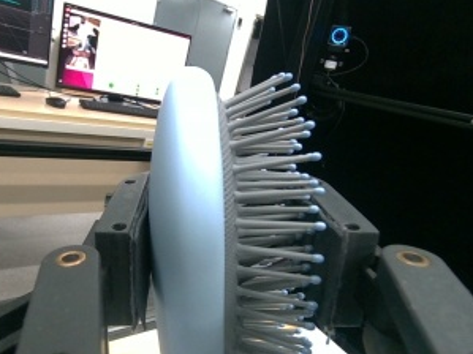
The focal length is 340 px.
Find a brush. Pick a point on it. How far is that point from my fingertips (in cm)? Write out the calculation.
Where the fingertips would meet: at (215, 202), depth ≈ 11.4 cm
Brush: at (233, 209), depth ≈ 8.3 cm
Forward = object depth − fingertip depth = 8.3 − 11.4 = -3.1 cm
Right of the fingertips ≈ 0.2 cm
Down from the fingertips ≈ 0.0 cm
Total distance = √(forward² + right² + down²) = √((-3.1)² + 0.2² + 0.0²) = 3.1 cm
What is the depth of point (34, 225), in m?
1.89
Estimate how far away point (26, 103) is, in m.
1.30
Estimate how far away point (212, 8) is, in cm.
406.6
